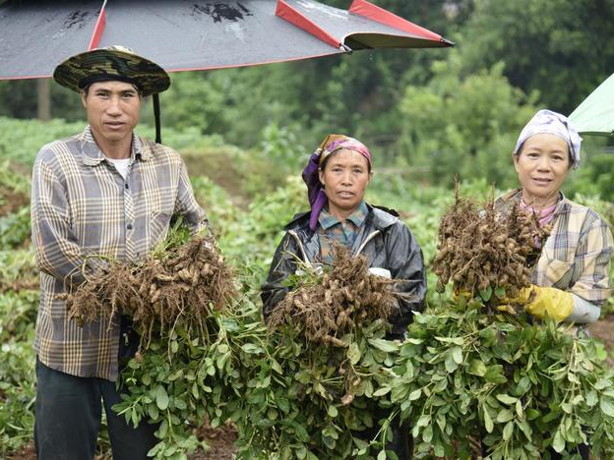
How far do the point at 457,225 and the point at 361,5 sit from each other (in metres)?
1.33

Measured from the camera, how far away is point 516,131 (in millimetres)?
17072

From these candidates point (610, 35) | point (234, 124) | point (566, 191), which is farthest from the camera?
point (234, 124)

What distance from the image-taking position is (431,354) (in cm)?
301

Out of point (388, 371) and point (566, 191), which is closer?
point (388, 371)

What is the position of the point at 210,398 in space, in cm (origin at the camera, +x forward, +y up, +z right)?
(324, -65, -37)

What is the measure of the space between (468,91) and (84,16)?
14.8 meters

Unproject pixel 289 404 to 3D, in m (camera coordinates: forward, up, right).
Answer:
(3.16, -0.66, -0.06)

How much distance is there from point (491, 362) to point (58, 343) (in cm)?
161

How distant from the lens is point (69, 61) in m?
3.09

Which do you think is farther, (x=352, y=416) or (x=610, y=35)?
(x=610, y=35)

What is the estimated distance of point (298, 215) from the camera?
11.6 feet

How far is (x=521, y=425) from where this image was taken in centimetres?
290

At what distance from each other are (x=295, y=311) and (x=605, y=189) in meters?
9.70

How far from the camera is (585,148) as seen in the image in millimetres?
17209

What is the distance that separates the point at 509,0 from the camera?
2483 centimetres

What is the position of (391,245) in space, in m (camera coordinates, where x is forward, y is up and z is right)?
(3.37, -0.06, 0.34)

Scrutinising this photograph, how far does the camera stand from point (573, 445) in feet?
9.61

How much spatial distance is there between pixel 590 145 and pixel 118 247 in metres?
16.4

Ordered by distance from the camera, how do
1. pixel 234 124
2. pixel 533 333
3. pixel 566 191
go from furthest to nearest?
pixel 234 124
pixel 566 191
pixel 533 333

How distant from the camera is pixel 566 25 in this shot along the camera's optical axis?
76.2ft

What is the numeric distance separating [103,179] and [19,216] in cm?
455

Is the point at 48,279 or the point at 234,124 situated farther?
the point at 234,124
